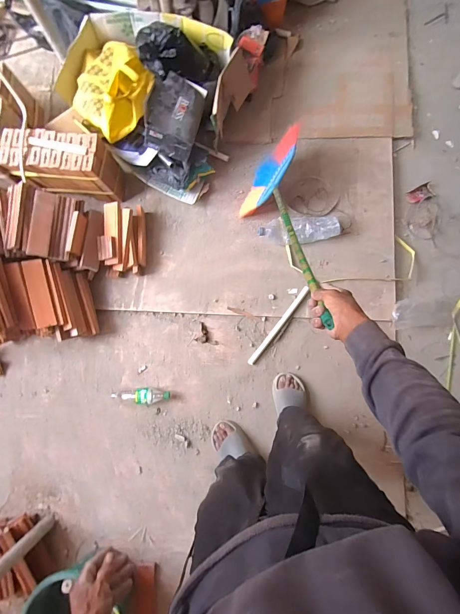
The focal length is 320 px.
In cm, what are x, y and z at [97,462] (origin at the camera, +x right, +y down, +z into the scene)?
(-48.7, 57.2, 117.2)

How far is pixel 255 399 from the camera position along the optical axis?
1.174 meters

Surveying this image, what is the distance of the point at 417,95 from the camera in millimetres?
1264

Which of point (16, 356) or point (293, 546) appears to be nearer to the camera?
point (293, 546)

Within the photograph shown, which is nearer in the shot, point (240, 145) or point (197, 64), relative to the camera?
point (197, 64)

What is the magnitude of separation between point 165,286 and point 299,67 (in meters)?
1.033

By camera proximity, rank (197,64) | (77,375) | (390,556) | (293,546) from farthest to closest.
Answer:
(77,375) → (197,64) → (293,546) → (390,556)

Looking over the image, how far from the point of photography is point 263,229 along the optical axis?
1.175 meters

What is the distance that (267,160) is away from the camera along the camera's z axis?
1.232 m

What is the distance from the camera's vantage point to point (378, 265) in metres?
1.201

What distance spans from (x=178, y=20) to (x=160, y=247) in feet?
2.547

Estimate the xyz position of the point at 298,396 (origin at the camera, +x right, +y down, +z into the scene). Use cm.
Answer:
(24.7, 32.1, 114.9)

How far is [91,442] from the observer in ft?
3.884

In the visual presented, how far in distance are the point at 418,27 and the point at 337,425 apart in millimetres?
1616

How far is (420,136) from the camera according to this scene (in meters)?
1.248

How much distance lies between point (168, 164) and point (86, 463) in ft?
3.724

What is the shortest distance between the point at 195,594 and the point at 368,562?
0.758ft

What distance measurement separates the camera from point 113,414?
1.181 metres

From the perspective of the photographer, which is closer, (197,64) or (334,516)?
(334,516)

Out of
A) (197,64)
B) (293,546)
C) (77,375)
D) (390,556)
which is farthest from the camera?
(77,375)

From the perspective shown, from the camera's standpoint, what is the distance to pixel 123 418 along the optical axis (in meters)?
1.179

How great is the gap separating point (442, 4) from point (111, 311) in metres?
1.845

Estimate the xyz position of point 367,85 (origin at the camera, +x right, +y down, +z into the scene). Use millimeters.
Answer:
(551, -885, 1271)
